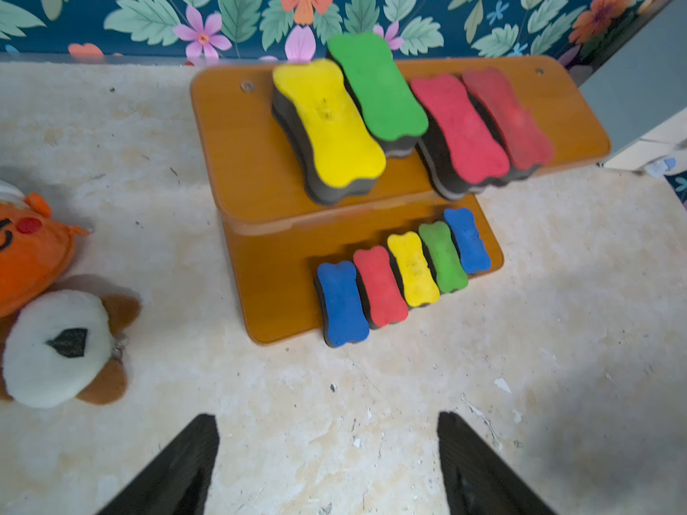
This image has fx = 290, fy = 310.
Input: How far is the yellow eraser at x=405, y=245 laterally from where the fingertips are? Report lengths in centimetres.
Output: Close to 7.3 cm to the right.
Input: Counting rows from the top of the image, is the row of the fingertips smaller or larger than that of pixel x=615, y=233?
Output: The row number is larger for the fingertips.
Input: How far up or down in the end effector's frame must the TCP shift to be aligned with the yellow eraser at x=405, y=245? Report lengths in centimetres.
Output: The up/down move of the end effector in its own frame that lines it up with the yellow eraser at x=405, y=245 is 2.9 cm down.
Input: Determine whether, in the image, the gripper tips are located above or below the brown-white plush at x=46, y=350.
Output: In the image, the gripper tips are below the brown-white plush at x=46, y=350.
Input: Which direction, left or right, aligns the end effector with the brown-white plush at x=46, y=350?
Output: Left for the brown-white plush at x=46, y=350.
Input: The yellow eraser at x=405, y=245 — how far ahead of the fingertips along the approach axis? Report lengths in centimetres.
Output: 20.6 cm ahead.
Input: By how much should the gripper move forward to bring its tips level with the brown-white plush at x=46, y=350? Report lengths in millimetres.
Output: 86 mm ahead.
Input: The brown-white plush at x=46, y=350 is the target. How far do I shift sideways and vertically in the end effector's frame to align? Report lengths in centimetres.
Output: The gripper should go 19.1 cm to the left and 4.9 cm down.
